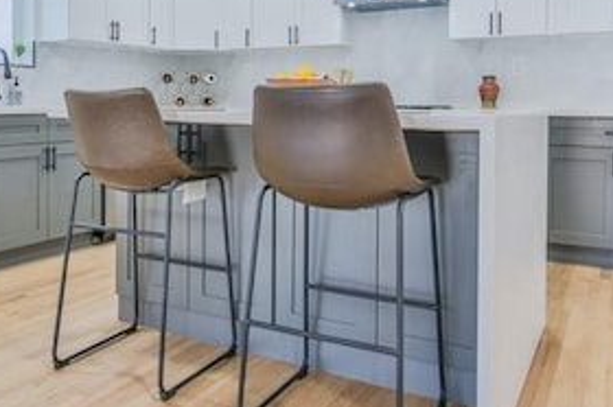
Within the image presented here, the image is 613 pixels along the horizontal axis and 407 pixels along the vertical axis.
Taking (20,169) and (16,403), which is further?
(20,169)

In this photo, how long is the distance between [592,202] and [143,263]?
279cm

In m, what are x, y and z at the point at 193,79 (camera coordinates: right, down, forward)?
(-1.05, -1.14, 5.97)

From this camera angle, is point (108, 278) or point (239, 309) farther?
point (108, 278)

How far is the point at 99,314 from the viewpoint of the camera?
298cm

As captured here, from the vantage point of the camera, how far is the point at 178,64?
5918mm

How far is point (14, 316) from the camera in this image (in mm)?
2934

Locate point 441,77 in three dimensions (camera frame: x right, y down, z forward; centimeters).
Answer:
(100, -98, 520)

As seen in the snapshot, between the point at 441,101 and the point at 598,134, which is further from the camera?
the point at 441,101

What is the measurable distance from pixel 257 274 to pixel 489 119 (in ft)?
3.69

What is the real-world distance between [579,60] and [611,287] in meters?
1.75

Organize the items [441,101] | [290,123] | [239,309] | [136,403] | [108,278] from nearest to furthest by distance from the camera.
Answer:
[290,123] → [136,403] → [239,309] → [108,278] → [441,101]

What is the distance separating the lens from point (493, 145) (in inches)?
68.1

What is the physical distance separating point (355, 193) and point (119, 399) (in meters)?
1.05

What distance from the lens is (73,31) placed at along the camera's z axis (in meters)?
4.39

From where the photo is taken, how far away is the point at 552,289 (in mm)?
3757

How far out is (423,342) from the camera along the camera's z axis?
2.30 m

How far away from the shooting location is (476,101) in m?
5.10

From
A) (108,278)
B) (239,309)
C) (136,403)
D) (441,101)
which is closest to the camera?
(136,403)

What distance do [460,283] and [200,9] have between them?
4020 mm

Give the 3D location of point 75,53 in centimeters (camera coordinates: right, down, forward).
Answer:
(-177, -114, 480)

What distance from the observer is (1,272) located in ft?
12.1

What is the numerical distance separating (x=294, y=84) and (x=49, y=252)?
279 cm
